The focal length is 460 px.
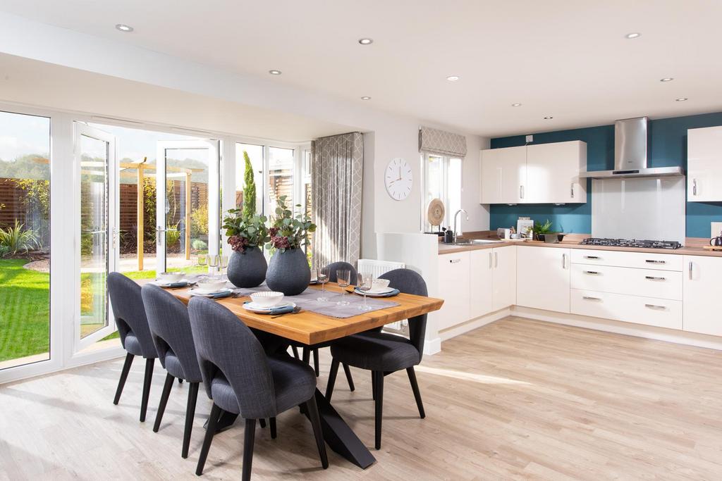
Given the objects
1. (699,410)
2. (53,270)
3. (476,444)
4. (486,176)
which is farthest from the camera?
(486,176)

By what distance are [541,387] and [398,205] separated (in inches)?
91.5

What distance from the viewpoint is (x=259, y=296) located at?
7.70 ft

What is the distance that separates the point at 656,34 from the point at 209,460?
11.4 ft

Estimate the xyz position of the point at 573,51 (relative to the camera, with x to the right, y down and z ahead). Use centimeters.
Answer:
(140, -124, 300)

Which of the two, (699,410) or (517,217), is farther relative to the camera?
(517,217)

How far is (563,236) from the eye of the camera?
18.7 feet

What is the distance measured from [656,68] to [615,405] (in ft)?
7.96

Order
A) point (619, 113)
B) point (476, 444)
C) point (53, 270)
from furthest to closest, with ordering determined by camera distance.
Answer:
point (619, 113) > point (53, 270) > point (476, 444)

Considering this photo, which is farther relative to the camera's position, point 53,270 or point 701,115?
point 701,115

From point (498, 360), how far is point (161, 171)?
12.0ft

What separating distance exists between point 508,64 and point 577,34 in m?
0.58

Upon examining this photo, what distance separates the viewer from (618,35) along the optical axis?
2729mm

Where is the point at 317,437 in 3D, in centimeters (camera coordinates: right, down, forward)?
(-21, 96, 221)

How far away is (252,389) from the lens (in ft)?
6.27

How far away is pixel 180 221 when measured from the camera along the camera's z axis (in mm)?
4699

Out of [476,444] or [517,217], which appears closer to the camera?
[476,444]

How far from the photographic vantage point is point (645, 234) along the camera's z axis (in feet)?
17.0

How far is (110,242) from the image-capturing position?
4141mm

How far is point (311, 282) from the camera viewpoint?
3.08 m

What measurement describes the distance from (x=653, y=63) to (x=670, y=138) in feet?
7.23

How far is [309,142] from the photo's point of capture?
523 centimetres

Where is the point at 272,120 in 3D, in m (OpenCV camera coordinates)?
(-0.78, -1.06, 4.00)
